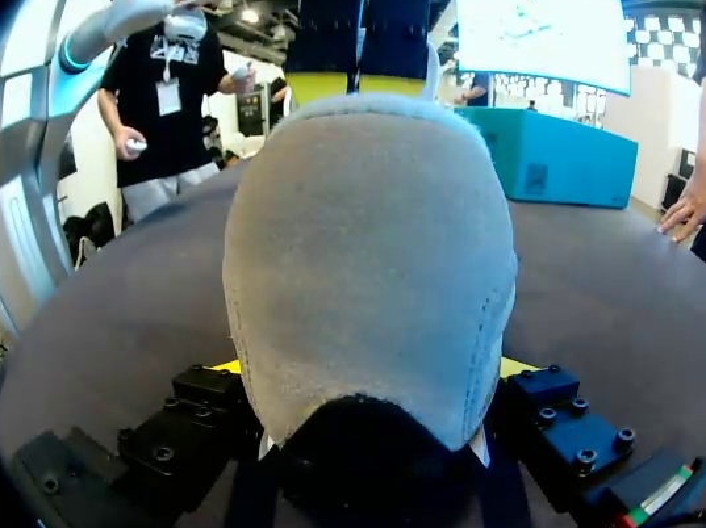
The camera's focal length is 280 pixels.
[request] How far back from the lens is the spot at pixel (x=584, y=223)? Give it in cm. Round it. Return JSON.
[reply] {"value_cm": 28}
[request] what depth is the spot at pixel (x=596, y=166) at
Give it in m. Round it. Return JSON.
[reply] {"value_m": 0.30}
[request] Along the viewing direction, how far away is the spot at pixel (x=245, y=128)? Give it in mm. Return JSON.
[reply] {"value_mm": 4064}
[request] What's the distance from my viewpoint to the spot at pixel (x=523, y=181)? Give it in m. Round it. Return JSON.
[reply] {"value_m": 0.34}
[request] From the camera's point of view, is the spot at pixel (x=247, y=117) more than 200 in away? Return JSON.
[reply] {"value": false}
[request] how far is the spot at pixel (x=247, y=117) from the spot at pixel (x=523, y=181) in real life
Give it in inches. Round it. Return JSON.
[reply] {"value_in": 190}
